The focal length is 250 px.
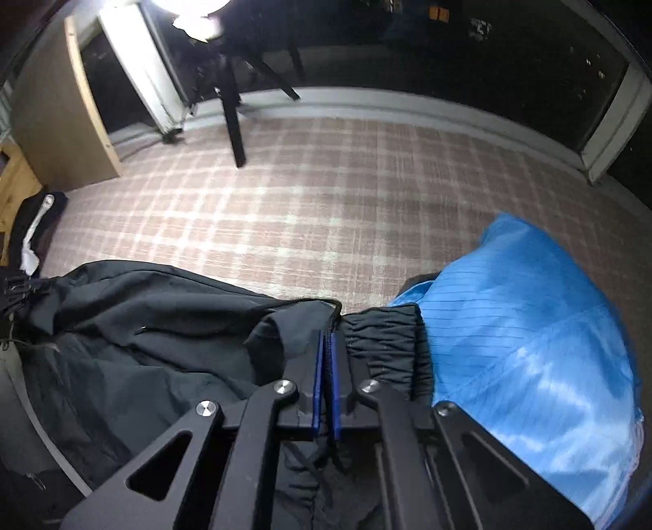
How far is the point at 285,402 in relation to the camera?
0.069m

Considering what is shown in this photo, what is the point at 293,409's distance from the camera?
6.8 centimetres

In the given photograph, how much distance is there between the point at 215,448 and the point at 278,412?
0.88 inches

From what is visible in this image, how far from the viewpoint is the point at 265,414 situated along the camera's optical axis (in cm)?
6.1

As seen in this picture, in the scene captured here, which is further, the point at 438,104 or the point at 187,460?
the point at 438,104

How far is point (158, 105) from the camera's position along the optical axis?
1.057 ft

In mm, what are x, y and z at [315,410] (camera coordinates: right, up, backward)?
(-3, -41, -67)

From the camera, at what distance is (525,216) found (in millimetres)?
235

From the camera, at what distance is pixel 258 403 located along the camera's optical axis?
65 millimetres

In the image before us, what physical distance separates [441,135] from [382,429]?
35.8cm

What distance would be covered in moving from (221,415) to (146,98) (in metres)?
0.521

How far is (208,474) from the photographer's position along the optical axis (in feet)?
0.142

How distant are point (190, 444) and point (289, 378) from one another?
42 millimetres

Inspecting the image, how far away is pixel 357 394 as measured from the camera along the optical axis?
7.1cm

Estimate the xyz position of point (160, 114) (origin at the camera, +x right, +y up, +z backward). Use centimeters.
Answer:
(-31.7, 30.3, -33.9)

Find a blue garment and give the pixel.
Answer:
(525,338)

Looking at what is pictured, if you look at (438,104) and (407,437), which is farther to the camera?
(438,104)

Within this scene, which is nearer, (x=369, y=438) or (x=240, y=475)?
(x=240, y=475)
